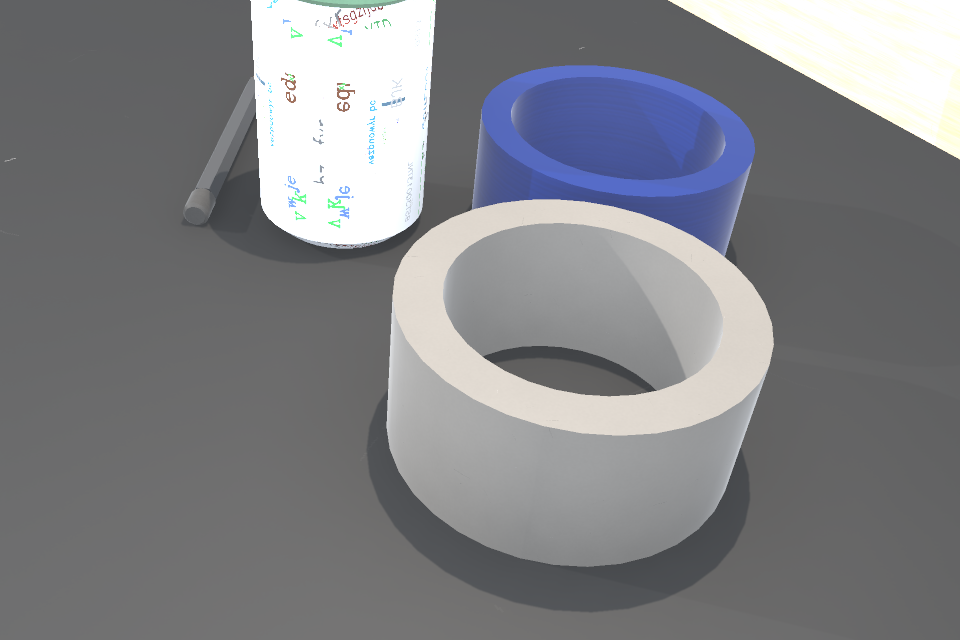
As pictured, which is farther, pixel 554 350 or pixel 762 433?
pixel 554 350

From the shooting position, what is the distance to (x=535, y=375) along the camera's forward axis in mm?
322

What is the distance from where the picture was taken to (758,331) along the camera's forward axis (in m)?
0.271

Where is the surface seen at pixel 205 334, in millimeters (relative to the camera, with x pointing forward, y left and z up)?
(323, 87, -5)

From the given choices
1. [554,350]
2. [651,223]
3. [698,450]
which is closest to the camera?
[698,450]

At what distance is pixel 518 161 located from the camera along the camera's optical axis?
331 millimetres

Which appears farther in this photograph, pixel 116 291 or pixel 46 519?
pixel 116 291

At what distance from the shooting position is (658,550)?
269mm

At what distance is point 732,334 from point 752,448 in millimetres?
52

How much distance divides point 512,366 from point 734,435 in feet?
0.283

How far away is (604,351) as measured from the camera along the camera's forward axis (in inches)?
13.00

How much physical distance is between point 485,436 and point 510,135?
0.135 metres

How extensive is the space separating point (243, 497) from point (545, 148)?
0.636ft

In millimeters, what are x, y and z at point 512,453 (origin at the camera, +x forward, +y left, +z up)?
(244, -8, -32)

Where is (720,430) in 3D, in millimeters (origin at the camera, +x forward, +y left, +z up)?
(249, -59, -27)

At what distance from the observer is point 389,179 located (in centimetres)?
34.9

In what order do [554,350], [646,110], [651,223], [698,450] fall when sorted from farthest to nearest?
[646,110], [554,350], [651,223], [698,450]

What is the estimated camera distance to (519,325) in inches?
12.84

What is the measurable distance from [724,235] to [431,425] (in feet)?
0.484

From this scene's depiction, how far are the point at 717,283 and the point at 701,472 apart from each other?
0.192ft

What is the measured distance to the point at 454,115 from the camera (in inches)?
17.95

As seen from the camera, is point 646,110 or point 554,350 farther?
point 646,110

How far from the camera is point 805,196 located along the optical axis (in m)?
0.427
